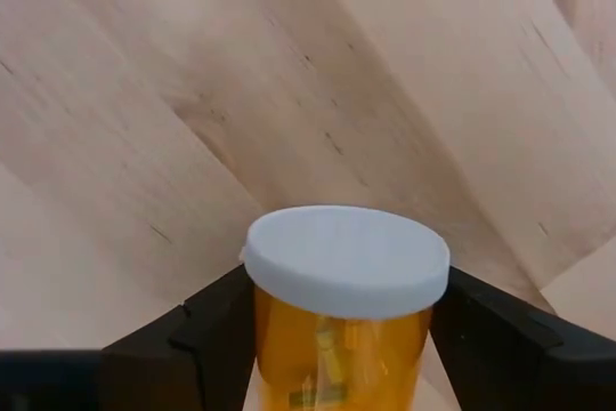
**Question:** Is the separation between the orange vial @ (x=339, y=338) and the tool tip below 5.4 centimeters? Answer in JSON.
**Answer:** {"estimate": true}

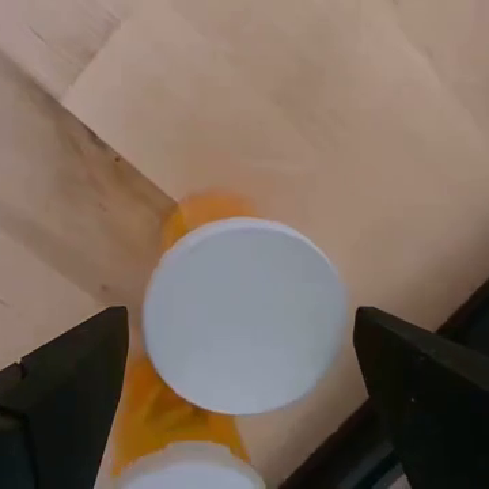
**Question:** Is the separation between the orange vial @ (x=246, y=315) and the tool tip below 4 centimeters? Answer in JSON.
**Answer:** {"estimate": true}

